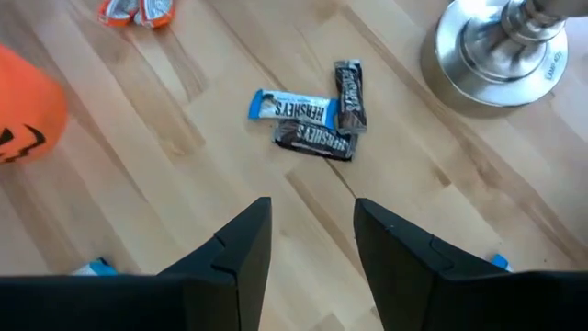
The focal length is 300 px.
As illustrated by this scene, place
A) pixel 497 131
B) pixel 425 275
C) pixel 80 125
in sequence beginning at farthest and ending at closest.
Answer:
1. pixel 80 125
2. pixel 497 131
3. pixel 425 275

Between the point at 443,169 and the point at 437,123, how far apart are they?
0.159 feet

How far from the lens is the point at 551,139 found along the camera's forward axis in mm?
302

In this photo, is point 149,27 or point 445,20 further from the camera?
point 149,27

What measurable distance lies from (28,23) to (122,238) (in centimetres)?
28.7

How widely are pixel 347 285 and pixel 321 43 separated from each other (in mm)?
256

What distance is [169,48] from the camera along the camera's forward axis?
1.120ft

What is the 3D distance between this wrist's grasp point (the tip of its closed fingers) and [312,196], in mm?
199

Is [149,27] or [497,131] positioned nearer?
[497,131]

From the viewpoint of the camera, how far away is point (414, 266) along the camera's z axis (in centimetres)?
6.6

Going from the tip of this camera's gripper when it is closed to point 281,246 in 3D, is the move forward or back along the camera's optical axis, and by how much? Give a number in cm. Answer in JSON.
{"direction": "forward", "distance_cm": 19.3}

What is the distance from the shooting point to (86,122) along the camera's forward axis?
1.095 feet

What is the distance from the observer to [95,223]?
316mm

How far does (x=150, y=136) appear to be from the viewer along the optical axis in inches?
12.88

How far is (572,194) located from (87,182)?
0.50 meters

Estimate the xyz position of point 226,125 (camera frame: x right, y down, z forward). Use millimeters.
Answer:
(-71, -41, 324)

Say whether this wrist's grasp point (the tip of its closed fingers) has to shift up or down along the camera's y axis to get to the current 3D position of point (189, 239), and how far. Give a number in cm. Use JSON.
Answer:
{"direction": "down", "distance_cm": 6.0}

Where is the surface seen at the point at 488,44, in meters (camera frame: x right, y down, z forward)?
(0.178, -0.108, 0.268)

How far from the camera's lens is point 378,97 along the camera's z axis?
0.32 meters

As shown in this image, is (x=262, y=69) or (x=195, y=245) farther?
(x=262, y=69)

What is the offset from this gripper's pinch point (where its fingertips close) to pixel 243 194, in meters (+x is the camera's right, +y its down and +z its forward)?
(-0.061, 0.013, 0.203)

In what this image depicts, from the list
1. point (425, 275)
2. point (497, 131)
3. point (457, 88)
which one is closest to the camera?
point (425, 275)

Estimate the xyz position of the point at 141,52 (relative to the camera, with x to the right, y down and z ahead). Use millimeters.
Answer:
(-174, -128, 343)

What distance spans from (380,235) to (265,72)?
0.28 m

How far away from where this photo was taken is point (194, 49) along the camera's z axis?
0.34 m

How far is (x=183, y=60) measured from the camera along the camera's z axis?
33.8cm

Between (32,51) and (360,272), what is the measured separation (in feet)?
1.47
